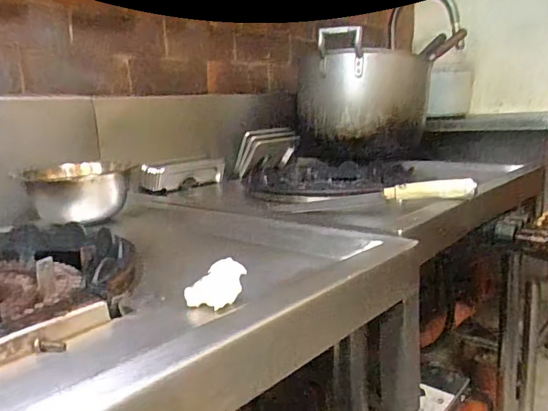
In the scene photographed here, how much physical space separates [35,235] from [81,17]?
0.498 metres

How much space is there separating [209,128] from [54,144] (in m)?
0.434

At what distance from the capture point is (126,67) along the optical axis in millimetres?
981

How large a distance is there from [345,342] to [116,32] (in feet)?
2.571

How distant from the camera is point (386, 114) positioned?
3.660 ft

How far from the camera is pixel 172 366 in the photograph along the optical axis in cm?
26.1

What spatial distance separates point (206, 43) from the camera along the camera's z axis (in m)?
1.123

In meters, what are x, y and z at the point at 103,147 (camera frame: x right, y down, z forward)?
(-0.342, -0.117, 0.952)

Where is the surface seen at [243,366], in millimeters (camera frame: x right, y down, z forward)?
(-19, 101, 297)

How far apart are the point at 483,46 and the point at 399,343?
169.8 centimetres

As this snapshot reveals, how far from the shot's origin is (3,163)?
76.1 cm

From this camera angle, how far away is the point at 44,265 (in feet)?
1.593

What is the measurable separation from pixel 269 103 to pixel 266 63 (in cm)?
10.5

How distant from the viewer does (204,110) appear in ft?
3.756

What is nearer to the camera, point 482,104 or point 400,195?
point 400,195

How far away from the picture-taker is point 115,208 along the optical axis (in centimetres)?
71.2

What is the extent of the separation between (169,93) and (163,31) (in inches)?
5.28

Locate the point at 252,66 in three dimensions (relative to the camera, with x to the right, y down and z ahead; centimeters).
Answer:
(-5.6, -36.6, 125.0)

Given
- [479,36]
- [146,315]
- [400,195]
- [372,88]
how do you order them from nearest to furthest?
[146,315]
[400,195]
[372,88]
[479,36]

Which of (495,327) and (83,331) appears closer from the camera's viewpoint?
(83,331)

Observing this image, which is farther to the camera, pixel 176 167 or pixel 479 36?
pixel 479 36

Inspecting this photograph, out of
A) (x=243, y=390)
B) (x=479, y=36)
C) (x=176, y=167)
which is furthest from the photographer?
(x=479, y=36)

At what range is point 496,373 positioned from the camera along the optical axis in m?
1.095
